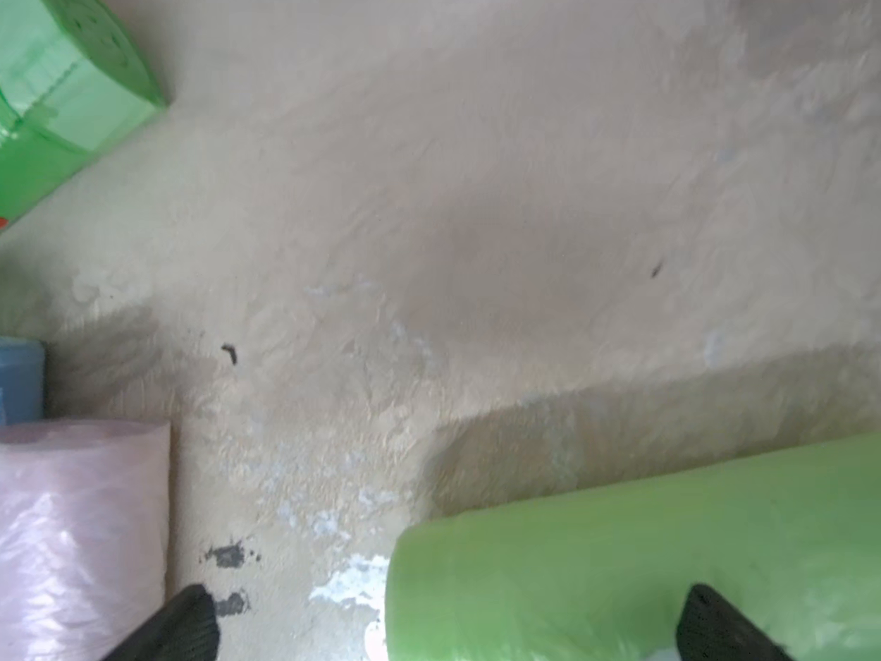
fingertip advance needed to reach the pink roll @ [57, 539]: 3 centimeters
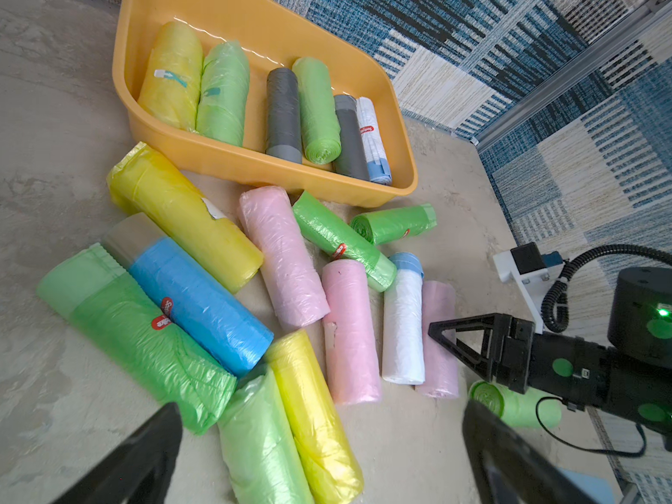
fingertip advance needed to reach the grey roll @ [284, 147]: 28 centimeters
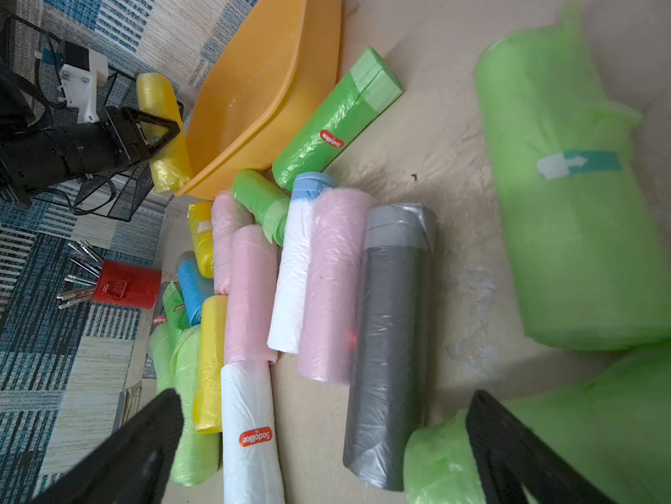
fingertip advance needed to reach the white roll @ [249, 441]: 9 centimeters
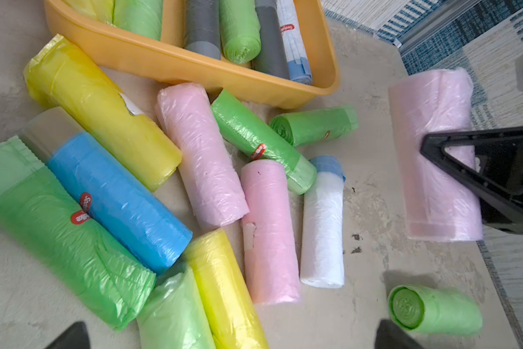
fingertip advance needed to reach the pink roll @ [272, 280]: 13 centimeters
